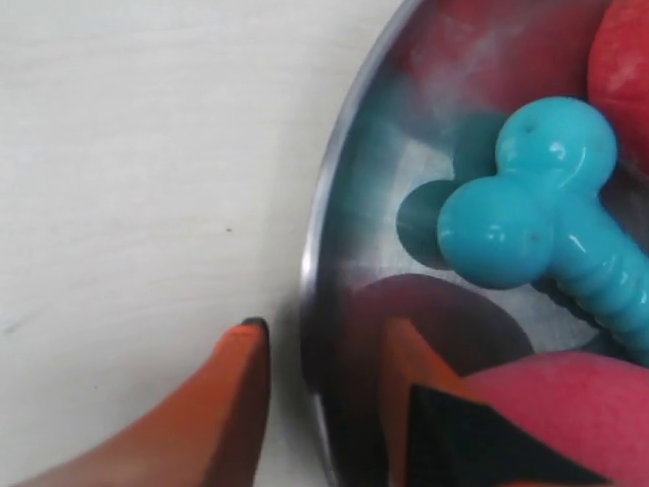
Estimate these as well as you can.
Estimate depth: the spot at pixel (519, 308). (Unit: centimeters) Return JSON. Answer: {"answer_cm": 14.3}
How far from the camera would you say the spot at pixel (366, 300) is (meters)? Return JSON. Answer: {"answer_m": 0.131}
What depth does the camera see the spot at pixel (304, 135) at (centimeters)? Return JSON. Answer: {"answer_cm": 14.3}
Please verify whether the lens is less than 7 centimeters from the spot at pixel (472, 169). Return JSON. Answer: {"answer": false}
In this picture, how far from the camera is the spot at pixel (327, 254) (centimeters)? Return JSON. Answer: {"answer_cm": 12.9}
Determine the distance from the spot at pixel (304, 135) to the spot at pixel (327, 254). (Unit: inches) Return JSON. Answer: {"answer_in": 1.4}
